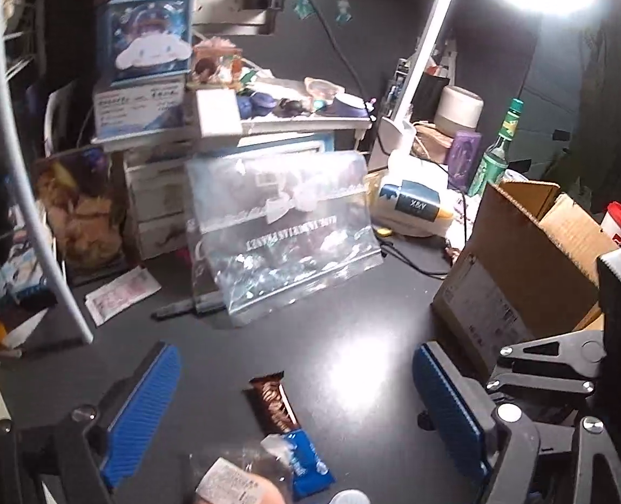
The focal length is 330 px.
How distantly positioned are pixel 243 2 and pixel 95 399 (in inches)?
21.30

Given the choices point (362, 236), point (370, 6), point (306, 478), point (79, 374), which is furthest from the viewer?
point (370, 6)

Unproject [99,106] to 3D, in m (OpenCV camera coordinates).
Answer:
(-0.202, -0.142, 0.249)

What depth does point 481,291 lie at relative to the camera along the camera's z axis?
0.32 meters

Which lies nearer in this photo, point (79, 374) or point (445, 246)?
point (79, 374)

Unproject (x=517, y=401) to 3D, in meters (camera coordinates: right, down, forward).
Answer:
(0.120, 0.085, 0.149)

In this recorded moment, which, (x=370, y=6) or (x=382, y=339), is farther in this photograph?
(x=370, y=6)

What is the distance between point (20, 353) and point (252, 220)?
0.981 ft

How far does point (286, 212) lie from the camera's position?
36.5cm

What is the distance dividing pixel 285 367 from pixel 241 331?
0.06 m

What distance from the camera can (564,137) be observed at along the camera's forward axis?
130.8 centimetres

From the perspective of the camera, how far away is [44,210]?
0.818ft

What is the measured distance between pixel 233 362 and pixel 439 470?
0.22 m

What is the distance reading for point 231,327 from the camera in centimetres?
32.4

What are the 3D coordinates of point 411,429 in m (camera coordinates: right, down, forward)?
(0.096, 0.166, 0.268)

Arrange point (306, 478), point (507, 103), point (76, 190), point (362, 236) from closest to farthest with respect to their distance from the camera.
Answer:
1. point (306, 478)
2. point (76, 190)
3. point (362, 236)
4. point (507, 103)

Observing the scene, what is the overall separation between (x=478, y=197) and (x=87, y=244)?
608 millimetres

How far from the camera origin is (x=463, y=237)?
1.532 ft

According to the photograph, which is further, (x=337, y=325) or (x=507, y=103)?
(x=507, y=103)

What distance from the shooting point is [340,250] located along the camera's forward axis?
0.41 meters

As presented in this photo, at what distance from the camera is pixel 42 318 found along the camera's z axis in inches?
10.73

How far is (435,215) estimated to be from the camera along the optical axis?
1.487 feet

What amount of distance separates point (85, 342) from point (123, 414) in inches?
10.64
